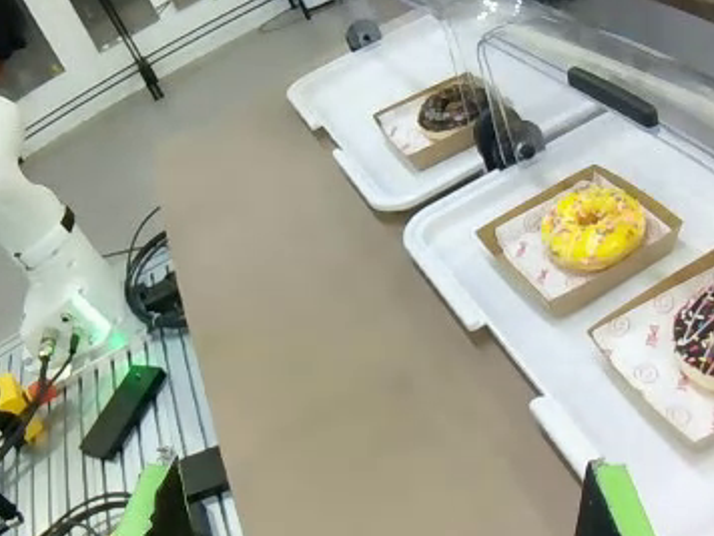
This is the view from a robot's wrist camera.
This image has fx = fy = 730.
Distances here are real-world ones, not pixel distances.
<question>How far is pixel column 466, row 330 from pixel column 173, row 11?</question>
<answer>12.5 ft</answer>
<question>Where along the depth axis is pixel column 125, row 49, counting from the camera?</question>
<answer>12.9 ft</answer>
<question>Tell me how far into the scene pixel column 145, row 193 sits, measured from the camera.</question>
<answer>9.7 ft</answer>
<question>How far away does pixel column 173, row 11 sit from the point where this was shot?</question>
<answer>12.9 ft</answer>
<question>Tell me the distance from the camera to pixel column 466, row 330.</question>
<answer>2.1 ft</answer>
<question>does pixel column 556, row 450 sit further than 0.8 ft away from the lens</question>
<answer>yes</answer>
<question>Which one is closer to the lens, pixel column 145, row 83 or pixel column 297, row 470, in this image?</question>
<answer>pixel column 297, row 470</answer>
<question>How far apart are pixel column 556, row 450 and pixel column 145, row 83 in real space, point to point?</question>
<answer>12.7 ft</answer>
